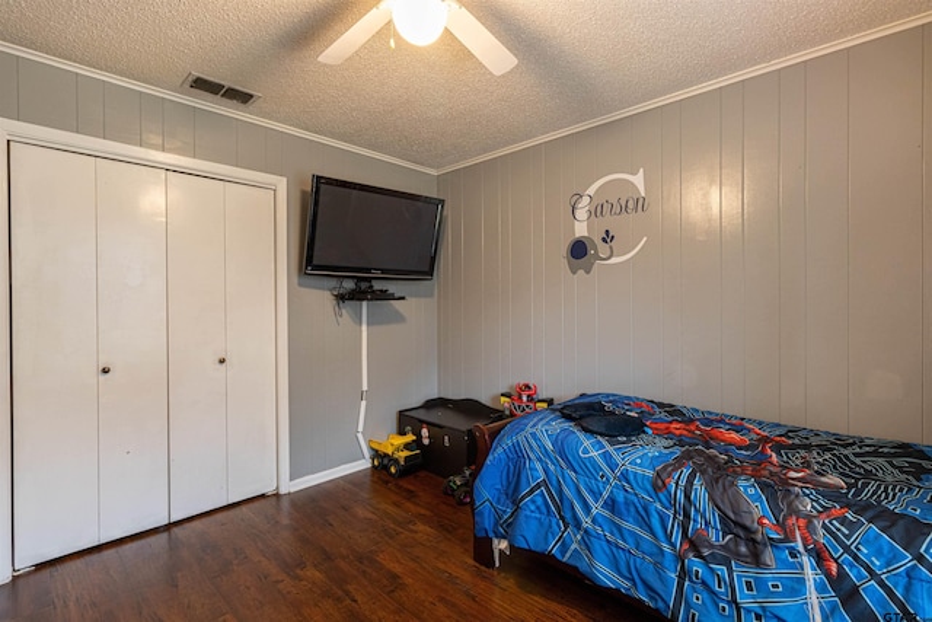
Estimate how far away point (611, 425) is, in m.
2.035
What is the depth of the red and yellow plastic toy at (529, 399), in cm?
317.4
